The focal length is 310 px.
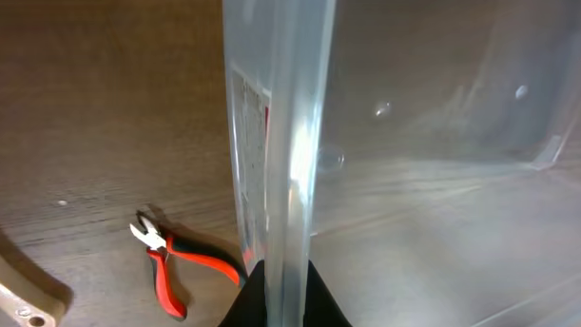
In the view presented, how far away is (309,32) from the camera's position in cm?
21.0

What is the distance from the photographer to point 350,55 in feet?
0.727

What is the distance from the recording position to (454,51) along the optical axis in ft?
0.766

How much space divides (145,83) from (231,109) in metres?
0.060

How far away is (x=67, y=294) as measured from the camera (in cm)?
25.8

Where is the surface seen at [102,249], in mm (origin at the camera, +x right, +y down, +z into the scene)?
(-154, 70, 247)

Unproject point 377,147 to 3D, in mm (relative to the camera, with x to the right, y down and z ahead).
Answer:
(71, -13, 254)

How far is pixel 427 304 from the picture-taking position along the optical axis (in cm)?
34.1

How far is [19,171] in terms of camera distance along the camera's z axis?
0.214 m

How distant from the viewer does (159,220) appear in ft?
0.807

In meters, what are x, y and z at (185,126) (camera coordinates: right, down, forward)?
(-0.076, -0.026, 0.222)

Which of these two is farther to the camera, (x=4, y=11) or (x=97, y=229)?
(x=97, y=229)

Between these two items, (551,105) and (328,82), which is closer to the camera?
(328,82)

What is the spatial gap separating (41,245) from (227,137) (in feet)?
0.562

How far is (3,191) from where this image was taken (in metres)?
0.217

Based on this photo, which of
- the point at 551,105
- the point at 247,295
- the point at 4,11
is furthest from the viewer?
the point at 551,105

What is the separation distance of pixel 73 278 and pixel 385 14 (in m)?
0.320

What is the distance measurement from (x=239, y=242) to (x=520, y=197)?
27.6cm

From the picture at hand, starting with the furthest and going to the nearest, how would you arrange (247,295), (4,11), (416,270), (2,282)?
1. (416,270)
2. (2,282)
3. (4,11)
4. (247,295)

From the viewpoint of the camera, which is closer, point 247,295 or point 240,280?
point 247,295

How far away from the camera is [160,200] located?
24.0 centimetres

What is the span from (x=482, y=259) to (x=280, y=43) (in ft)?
0.998

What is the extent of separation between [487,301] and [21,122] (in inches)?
18.73
